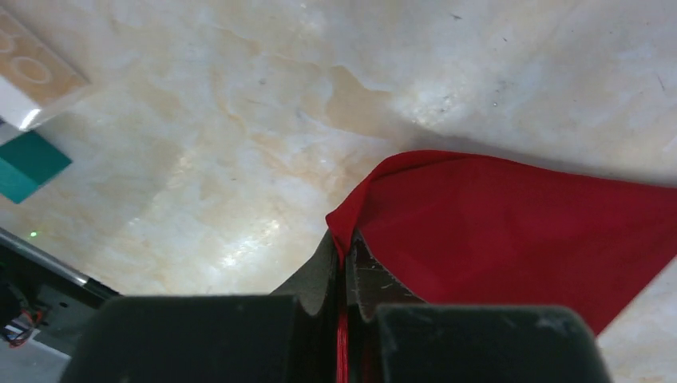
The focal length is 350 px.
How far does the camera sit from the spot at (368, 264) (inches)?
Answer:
It's 4.0 in away.
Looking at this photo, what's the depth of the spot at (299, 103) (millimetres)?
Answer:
Roughly 167 mm from the viewpoint.
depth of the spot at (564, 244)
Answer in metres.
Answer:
The spot at (564, 244) sits about 0.201 m away.
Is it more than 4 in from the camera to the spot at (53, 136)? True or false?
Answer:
True.
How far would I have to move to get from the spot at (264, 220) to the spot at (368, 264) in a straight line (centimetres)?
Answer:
roughly 12.6 cm
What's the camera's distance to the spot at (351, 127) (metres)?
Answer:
Roughly 0.174 m.
